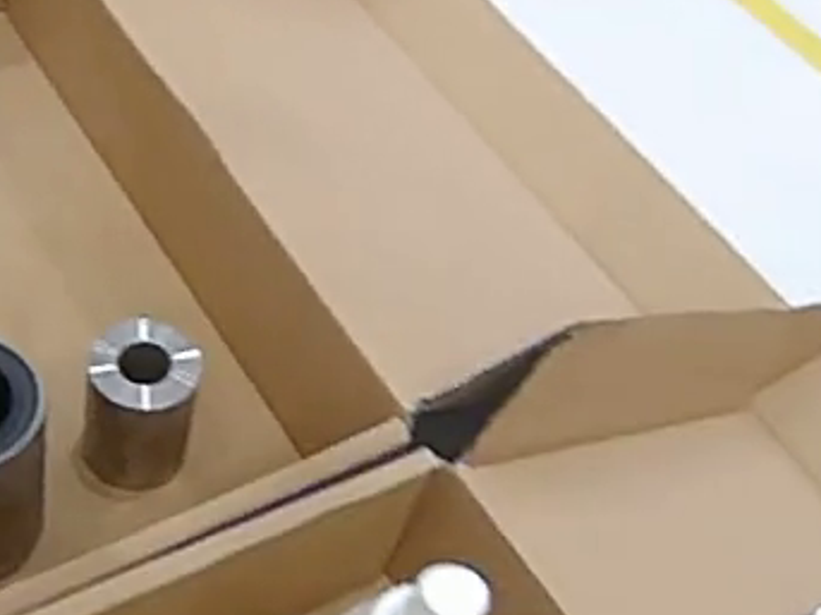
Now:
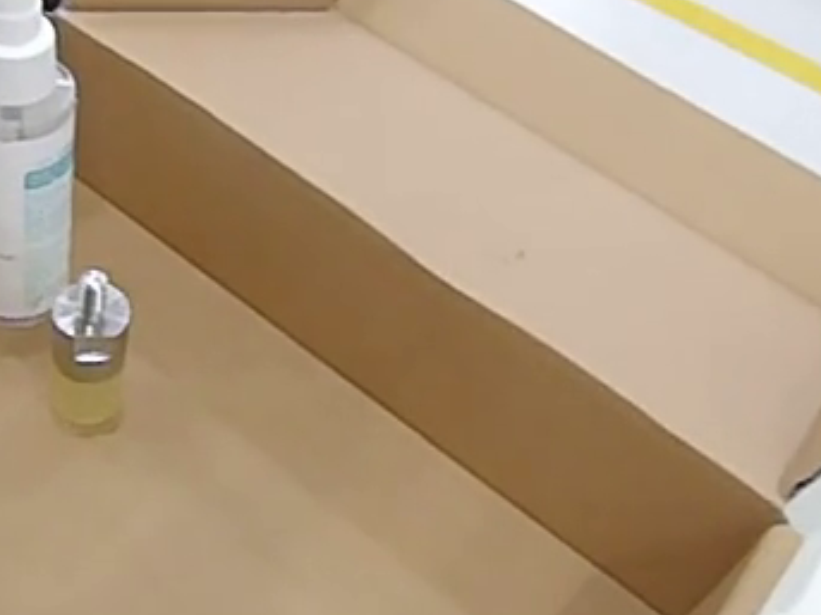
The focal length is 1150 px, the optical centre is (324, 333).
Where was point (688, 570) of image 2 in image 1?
out of view
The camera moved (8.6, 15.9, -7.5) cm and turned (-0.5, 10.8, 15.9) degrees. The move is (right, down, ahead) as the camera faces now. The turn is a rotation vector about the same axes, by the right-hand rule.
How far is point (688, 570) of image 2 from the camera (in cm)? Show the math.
In image 1: out of view, so can't triangulate
Depth ≈ 36.9 cm
